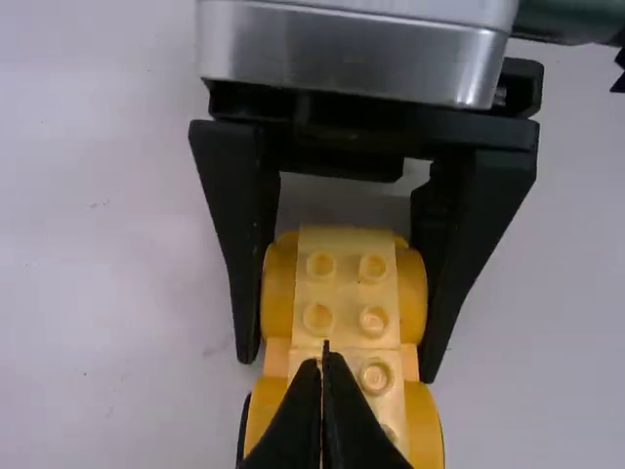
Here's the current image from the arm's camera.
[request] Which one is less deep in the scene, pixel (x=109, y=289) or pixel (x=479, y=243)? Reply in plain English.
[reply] Pixel (x=479, y=243) is nearer the lens.
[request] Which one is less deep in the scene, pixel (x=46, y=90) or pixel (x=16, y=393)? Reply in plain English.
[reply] Pixel (x=16, y=393) is nearer the lens.
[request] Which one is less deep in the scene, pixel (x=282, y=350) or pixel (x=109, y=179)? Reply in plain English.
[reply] Pixel (x=282, y=350) is nearer the lens.
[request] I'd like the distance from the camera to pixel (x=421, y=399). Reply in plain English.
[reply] Roughly 0.112 m from the viewpoint.
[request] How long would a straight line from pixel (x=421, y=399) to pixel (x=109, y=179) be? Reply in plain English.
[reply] Best guess: 0.163 m.
